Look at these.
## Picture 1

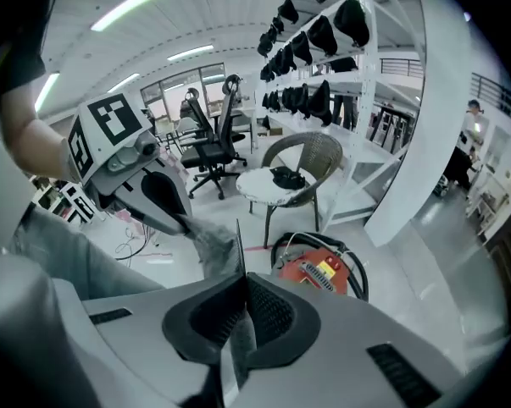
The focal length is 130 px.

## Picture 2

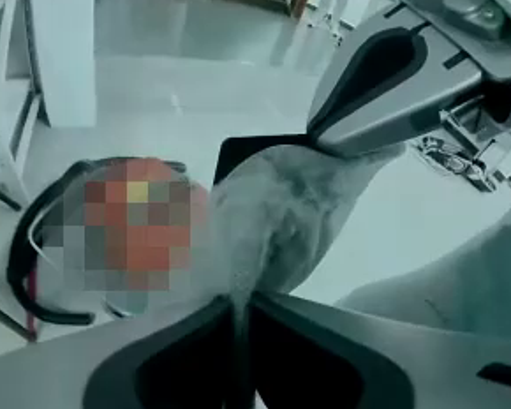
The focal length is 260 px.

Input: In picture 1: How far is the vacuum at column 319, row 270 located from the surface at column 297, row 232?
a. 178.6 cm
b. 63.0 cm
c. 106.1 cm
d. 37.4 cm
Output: b
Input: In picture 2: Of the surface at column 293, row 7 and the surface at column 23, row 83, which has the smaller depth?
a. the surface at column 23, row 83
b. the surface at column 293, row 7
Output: a
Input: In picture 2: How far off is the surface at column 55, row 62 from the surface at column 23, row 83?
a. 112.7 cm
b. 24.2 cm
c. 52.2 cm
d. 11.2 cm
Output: b
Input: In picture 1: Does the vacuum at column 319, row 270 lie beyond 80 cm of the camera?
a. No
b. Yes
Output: a
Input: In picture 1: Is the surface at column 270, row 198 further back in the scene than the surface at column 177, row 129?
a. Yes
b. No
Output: b
